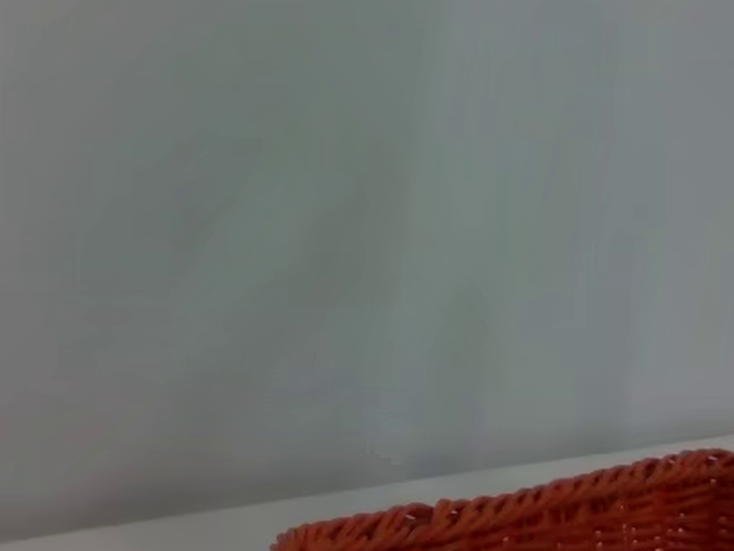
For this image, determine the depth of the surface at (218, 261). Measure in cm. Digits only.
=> 52.3
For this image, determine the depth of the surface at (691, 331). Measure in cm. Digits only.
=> 78.2
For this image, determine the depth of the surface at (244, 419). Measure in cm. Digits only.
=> 56.7
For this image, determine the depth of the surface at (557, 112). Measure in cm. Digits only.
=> 63.0
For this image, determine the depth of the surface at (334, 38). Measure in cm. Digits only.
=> 52.1
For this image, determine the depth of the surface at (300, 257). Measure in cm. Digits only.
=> 55.3
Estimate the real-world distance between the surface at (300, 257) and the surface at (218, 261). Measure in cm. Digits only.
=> 4.9
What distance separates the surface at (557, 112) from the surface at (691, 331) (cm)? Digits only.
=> 23.1
